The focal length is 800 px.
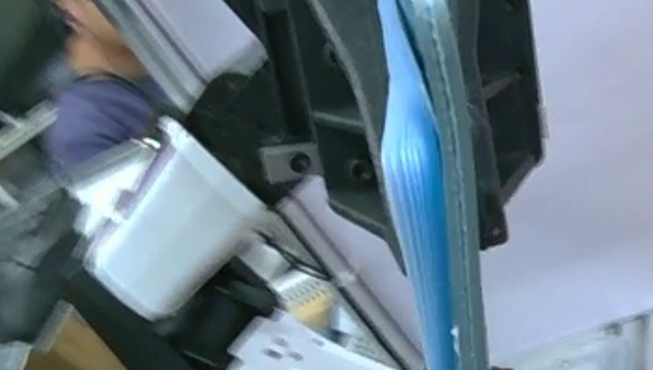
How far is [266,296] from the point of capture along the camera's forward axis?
0.536 meters

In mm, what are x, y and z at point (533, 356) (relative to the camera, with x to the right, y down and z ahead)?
(213, 177, 801)

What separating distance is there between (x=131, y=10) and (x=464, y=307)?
69.8 cm

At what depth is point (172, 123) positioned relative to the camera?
0.398 meters

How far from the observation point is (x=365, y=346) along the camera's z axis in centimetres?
82.6

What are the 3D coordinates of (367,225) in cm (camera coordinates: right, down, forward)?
(1.1, 1.0, 20.3)

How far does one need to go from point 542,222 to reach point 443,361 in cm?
65.3

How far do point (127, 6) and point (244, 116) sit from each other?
0.440 m

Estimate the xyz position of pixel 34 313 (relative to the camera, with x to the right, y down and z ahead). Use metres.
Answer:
(-0.197, 0.091, 0.601)

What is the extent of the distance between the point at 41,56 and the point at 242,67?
383 millimetres

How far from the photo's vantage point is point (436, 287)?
0.319 feet

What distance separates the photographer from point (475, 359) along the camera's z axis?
0.330ft

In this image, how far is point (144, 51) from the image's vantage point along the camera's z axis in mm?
769

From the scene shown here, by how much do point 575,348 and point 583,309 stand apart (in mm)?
40

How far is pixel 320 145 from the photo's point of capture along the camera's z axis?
21.5 centimetres

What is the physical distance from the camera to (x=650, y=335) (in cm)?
70.4

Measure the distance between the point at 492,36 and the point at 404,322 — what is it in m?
0.660

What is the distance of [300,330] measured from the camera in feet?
1.732
